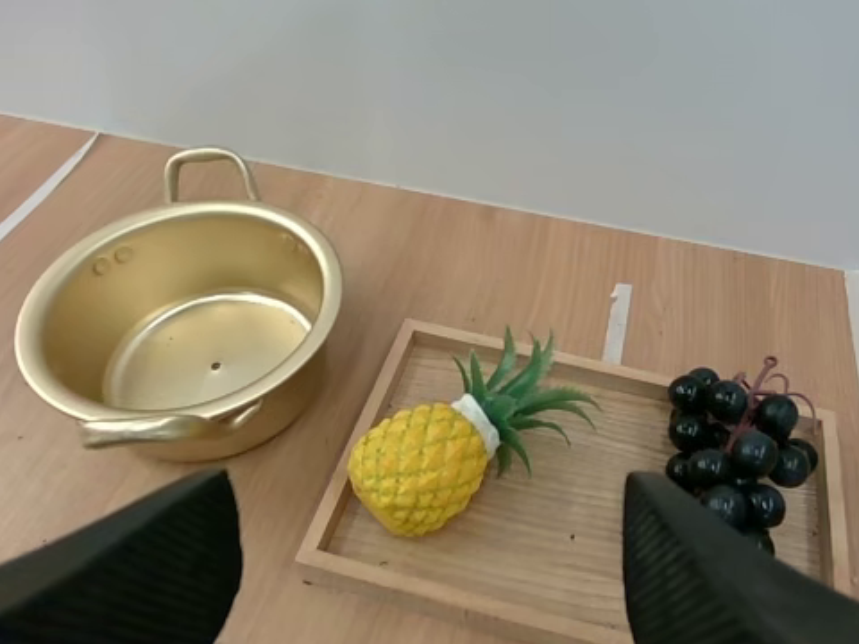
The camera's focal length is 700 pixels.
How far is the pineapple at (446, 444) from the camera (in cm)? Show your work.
Real span: about 10.4 cm
Edge pixels: (359, 500), (538, 387)
Apparent span = sqrt((538 - 359)^2 + (500 - 387)^2) = 212 px
Distance = focal length * real span / apparent span = 700 * 10.4 / 212 = 34.3 cm
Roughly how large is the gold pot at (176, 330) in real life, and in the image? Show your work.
Real span: about 15.9 cm
Edge pixels: (81, 425), (303, 222)
Apparent span = sqrt((303 - 81)^2 + (425 - 222)^2) = 301 px
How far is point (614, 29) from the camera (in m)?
0.42
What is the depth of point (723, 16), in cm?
39.8
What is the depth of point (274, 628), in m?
0.33
